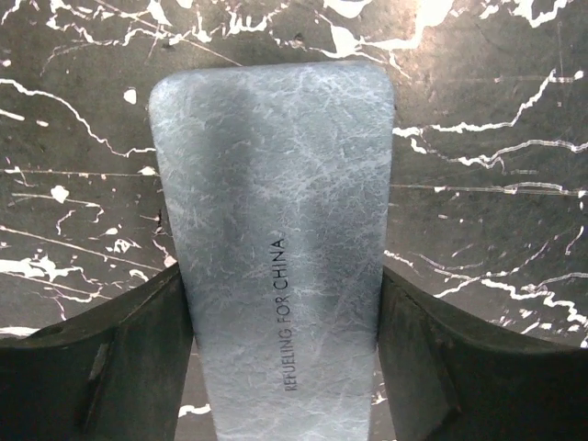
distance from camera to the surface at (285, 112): 9.3 centimetres
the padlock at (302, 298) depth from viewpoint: not in this picture
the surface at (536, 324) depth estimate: 17.4 centimetres
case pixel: (276, 184)
